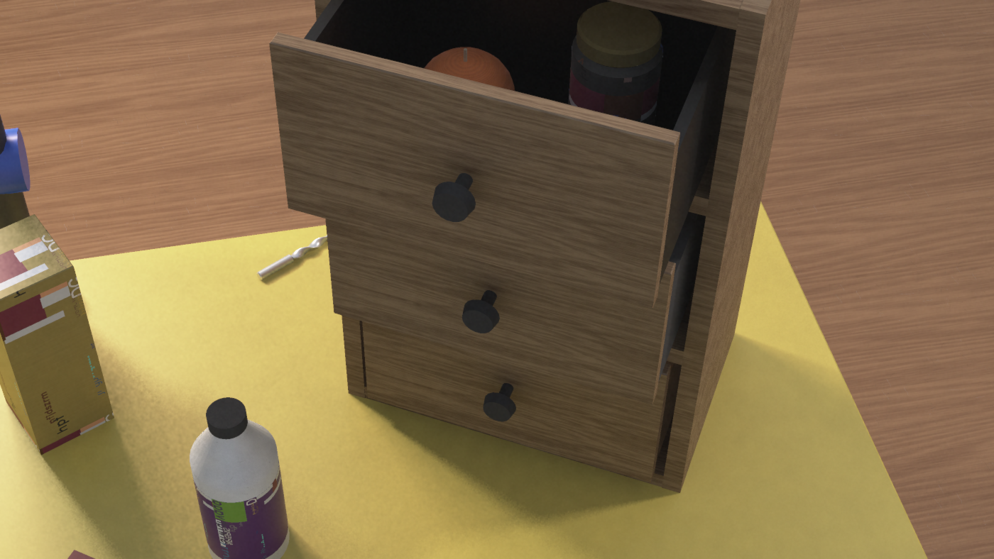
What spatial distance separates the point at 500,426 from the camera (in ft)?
4.421

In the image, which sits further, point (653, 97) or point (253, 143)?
point (253, 143)

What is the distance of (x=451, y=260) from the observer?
1139 millimetres

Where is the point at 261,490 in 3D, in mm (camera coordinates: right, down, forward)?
(-182, 164, 1212)

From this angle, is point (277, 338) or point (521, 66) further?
point (277, 338)

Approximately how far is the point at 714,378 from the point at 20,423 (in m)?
0.614

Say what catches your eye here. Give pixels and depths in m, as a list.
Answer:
- bottle (239,485): 1.196 m

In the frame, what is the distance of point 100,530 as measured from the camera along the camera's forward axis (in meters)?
1.309

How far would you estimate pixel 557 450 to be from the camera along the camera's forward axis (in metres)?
1.343

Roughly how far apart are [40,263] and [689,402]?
1.736 ft

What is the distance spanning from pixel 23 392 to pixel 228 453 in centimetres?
22.2

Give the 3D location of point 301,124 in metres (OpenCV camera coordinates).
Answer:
(-0.127, -0.100, 1.013)

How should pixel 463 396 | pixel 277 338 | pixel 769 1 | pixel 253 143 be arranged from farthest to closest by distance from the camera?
pixel 253 143 > pixel 277 338 > pixel 463 396 > pixel 769 1

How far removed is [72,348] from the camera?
1.301m

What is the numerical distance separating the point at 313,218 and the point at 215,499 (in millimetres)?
1330

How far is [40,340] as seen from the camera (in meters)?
1.272

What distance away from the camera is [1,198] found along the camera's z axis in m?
1.365

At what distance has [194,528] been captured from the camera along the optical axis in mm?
1312
